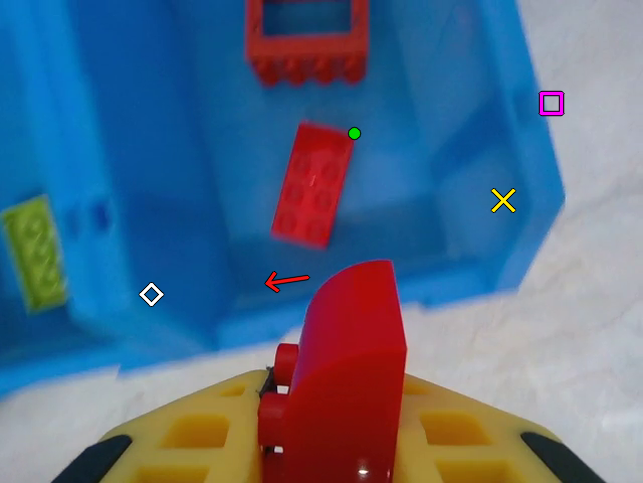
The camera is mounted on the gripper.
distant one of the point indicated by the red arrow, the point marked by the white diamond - The point indicated by the red arrow.
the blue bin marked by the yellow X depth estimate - 14.2 cm.
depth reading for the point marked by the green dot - 23.1 cm.
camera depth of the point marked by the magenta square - 22.5 cm.
